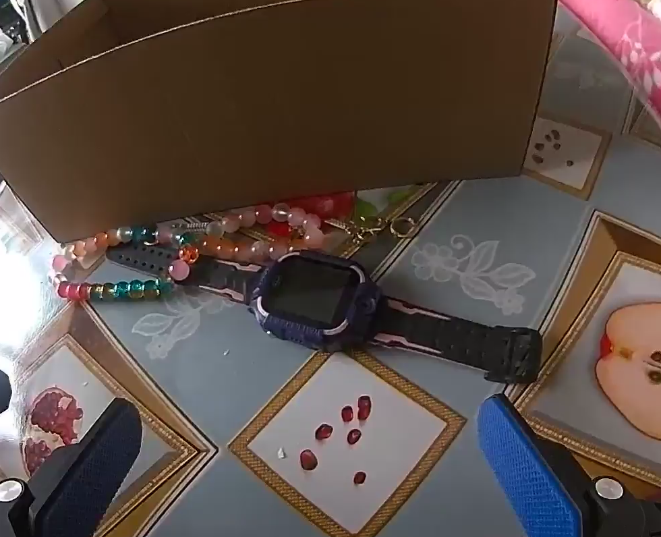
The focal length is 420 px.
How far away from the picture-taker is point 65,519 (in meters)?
0.059

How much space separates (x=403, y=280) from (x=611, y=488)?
12.7 cm

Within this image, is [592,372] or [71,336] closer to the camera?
[592,372]

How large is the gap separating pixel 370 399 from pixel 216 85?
0.147 meters

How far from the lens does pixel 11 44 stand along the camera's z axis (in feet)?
3.326

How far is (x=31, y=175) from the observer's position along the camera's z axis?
20.9 cm

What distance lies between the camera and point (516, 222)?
191 millimetres

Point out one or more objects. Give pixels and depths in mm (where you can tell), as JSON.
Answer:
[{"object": "small gold clasp", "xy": [376, 225], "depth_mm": 203}, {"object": "watch", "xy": [314, 301]}, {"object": "beads", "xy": [136, 290]}, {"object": "box", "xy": [274, 88], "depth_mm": 168}]

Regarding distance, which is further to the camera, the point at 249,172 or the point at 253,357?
the point at 249,172

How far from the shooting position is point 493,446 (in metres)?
0.097

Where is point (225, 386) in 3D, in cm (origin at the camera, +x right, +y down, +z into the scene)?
(-4.4, 5.0, 16.8)

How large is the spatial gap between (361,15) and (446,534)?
0.191m

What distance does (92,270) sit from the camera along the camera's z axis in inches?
9.08

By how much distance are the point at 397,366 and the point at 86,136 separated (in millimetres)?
193

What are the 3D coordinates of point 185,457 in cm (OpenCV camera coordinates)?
(-5.9, 7.7, 15.1)

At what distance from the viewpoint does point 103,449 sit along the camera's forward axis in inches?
3.14

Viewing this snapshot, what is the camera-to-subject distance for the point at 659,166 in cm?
19.1
